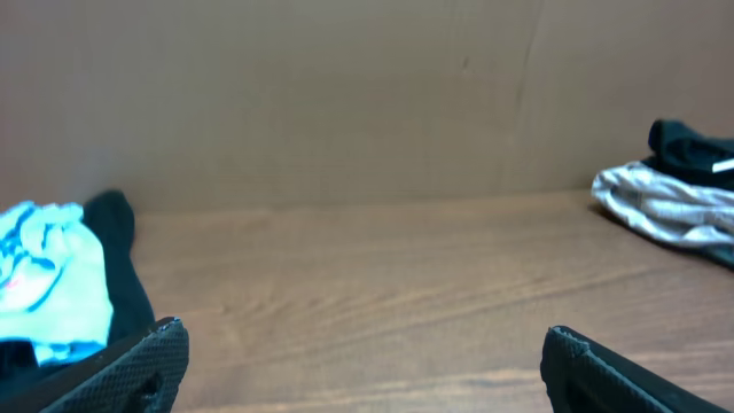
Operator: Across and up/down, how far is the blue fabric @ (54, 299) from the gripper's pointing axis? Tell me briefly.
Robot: Go 0.293 m to the left and 0.157 m down.
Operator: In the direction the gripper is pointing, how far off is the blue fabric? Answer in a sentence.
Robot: The approach-axis offset between the TCP and the blue fabric is 0.199 m.
